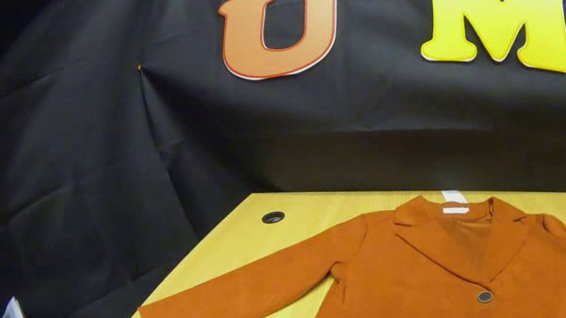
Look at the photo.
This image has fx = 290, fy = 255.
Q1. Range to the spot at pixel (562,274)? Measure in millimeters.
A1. 222 mm

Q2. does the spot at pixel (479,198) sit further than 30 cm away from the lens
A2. yes

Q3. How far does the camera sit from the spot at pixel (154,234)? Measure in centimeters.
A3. 78.1 cm

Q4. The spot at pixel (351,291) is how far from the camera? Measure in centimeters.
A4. 34.5 cm

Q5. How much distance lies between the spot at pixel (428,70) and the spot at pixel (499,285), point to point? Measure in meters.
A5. 0.470 m

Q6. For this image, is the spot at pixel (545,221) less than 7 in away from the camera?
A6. no

